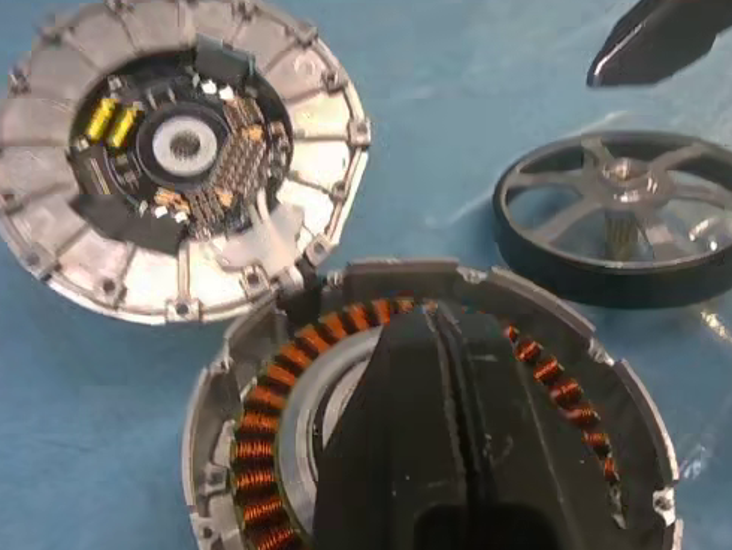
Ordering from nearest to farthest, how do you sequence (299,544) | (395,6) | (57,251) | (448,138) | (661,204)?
(299,544) < (57,251) < (661,204) < (448,138) < (395,6)

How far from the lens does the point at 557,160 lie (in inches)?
8.55

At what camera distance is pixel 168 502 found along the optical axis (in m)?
0.135

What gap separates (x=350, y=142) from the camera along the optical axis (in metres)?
0.150

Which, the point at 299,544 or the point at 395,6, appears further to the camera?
the point at 395,6

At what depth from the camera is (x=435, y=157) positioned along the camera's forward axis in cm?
23.7

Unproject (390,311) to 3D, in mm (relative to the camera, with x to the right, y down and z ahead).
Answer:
(6, 9, 145)

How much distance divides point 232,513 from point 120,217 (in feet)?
0.244

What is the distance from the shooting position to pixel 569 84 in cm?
28.8

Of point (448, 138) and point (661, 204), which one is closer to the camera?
point (661, 204)

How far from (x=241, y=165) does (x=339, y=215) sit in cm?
2.9

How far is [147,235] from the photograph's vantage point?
0.139 metres

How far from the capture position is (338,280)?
143mm

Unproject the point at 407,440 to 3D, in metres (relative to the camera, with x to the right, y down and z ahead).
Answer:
(0.005, 0.018, 0.064)

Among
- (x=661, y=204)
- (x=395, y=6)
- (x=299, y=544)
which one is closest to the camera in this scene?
(x=299, y=544)

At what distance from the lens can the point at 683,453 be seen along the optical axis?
0.154m

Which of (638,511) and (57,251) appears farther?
(57,251)

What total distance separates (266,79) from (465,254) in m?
0.088

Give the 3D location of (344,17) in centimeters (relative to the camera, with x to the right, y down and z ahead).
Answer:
(-1.2, -14.2, 32.2)

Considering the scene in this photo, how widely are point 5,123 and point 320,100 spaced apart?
0.249 feet

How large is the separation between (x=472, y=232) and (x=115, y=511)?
0.139m

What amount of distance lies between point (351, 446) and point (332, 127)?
0.103m

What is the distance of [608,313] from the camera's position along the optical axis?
18.7 cm
